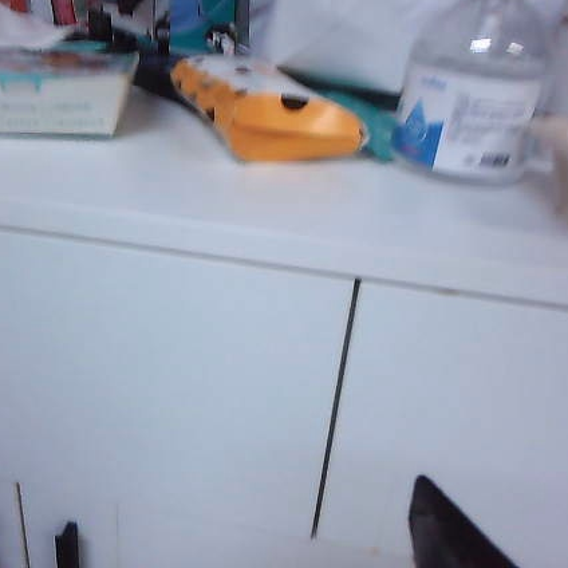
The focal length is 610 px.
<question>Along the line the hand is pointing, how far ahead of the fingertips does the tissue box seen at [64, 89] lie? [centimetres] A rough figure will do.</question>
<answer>32</answer>
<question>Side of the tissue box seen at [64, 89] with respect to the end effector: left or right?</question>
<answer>left</answer>
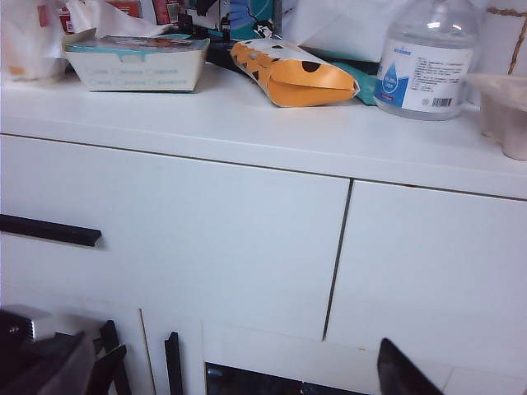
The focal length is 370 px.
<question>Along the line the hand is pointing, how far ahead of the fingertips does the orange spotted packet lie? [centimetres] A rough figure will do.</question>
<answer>30</answer>
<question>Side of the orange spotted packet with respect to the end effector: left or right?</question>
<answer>right</answer>
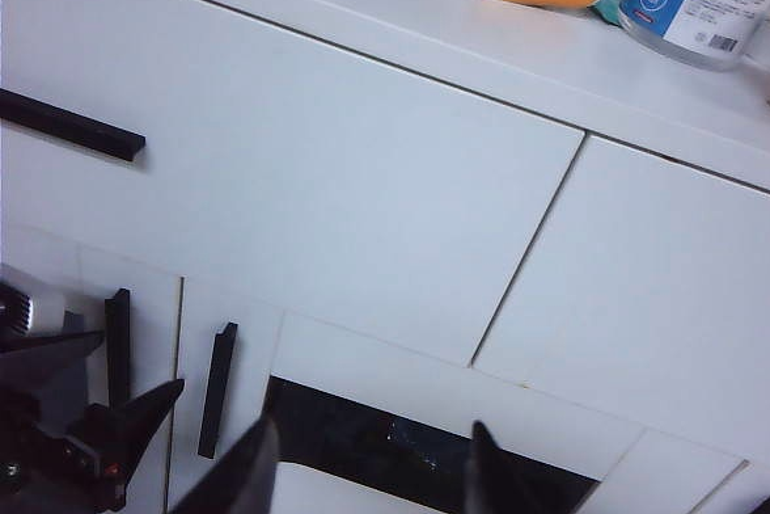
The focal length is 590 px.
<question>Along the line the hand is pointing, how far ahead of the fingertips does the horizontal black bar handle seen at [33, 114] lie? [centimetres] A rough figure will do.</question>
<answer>23</answer>
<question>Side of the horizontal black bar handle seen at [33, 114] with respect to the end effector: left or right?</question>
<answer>left</answer>
